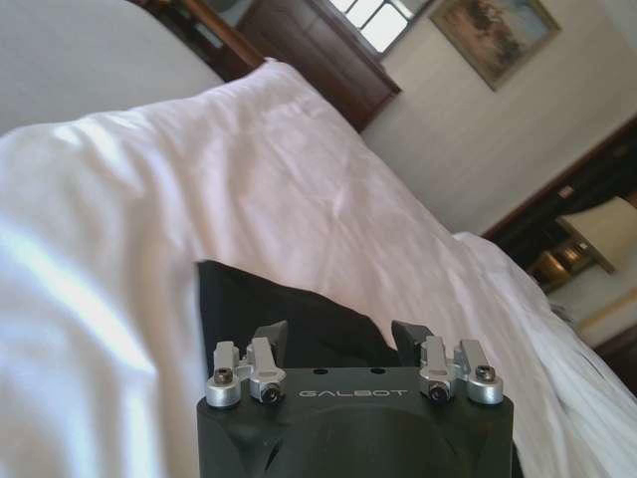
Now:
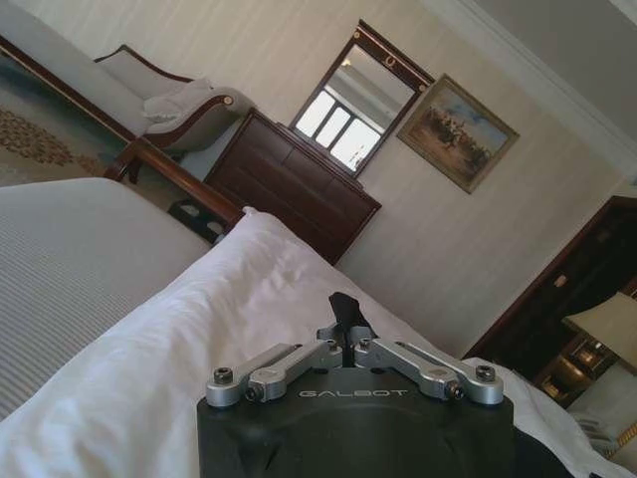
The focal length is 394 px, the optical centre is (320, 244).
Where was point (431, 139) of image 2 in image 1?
[465, 25]
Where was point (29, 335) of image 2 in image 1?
[82, 98]
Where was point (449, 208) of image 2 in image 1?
[470, 104]
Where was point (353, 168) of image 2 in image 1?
[378, 49]
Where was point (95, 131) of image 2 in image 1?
out of view
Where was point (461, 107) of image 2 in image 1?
out of view
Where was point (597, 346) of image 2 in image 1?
[582, 245]
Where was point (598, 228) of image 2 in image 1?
[618, 141]
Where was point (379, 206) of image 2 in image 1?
[400, 91]
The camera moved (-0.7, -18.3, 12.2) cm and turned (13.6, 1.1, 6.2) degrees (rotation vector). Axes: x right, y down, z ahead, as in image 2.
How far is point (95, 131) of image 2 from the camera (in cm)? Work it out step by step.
Same point in image 1: out of view, so can't triangulate
Depth by eye ≈ 288.6 cm
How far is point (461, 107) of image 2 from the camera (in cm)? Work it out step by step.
Same point in image 1: out of view, so can't triangulate
Depth by eye ≈ 319.6 cm
